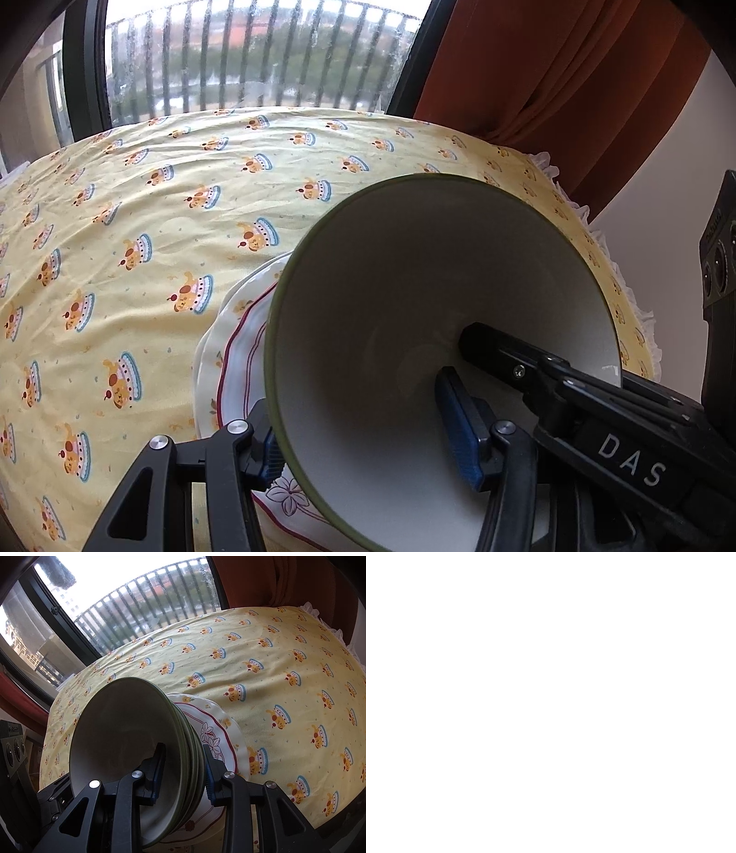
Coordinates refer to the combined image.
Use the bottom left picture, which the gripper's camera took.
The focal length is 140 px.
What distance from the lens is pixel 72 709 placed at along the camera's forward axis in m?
0.371

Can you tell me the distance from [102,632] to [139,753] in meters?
0.689

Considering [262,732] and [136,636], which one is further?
[136,636]

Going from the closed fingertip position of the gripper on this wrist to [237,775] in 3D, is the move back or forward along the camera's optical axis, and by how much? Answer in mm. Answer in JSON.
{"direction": "back", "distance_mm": 53}

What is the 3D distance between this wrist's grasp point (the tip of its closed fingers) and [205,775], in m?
0.044

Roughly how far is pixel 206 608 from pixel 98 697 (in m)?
0.602

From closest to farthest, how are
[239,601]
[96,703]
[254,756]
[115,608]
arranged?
1. [96,703]
2. [254,756]
3. [239,601]
4. [115,608]

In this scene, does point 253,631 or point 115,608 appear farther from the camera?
point 115,608

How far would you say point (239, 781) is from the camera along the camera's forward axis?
0.070 metres

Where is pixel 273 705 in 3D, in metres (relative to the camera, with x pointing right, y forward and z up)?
(0.137, 0.179, 0.010)

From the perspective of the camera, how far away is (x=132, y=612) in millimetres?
479

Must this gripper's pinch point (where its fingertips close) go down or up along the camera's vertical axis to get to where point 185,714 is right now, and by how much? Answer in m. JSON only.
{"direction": "up", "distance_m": 0.035}

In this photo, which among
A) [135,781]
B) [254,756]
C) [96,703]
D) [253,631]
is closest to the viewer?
[135,781]

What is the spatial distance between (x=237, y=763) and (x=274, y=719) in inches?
3.85

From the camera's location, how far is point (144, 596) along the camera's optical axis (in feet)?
1.370

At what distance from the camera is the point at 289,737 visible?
151 mm

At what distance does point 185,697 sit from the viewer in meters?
0.186

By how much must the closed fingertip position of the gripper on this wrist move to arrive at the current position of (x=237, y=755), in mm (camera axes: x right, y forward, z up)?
(52, -4, -5)

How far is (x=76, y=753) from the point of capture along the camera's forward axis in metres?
0.109

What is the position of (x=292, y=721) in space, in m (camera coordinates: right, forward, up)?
(0.159, 0.159, -0.012)

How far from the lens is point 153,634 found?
0.392 m

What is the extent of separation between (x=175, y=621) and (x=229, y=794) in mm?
661

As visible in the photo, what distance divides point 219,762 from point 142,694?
78mm

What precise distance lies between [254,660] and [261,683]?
56mm

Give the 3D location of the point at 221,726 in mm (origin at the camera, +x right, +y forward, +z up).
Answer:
(40, 144, -14)

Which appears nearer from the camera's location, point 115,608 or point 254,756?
point 254,756

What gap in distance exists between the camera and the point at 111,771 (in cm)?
13.1
